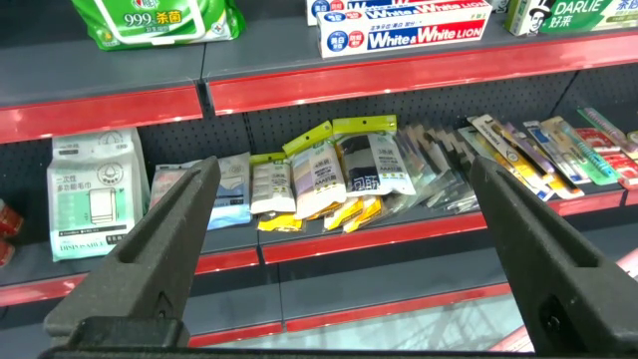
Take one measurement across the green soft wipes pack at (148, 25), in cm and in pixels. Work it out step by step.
Actual size ~ 19.5 cm
Edge pixels: (88, 25), (244, 25)
Size in pixels = 244 - 88 = 156 px
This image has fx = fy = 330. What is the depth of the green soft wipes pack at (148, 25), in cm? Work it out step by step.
Distance = focal length * actual size / size in pixels = 330 * 19.5 / 156 = 41.2 cm
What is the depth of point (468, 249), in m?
1.074
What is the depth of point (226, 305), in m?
1.011
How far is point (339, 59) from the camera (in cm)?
39.8
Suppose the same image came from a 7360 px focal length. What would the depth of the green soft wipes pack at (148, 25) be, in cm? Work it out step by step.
Distance = focal length * actual size / size in pixels = 7360 * 19.5 / 156 = 920.0 cm
